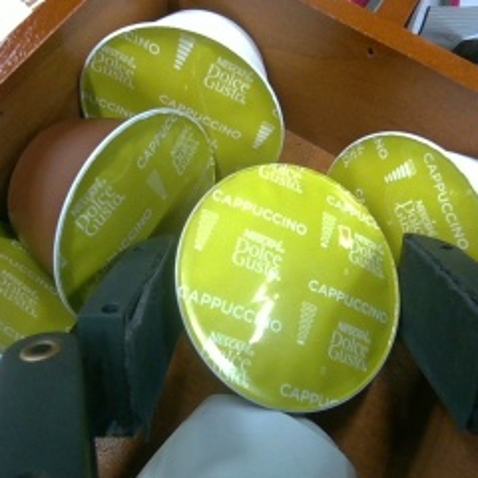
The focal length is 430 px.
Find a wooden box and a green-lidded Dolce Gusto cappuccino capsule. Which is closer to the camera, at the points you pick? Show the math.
Wooden box: pixel (365, 80), depth: about 11.2 cm
Green-lidded Dolce Gusto cappuccino capsule: pixel (289, 293), depth: about 7.9 cm
Depths: 7.9 < 11.2
Closer: green-lidded Dolce Gusto cappuccino capsule
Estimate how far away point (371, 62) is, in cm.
10.7
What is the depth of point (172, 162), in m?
0.10
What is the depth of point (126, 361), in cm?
6.6
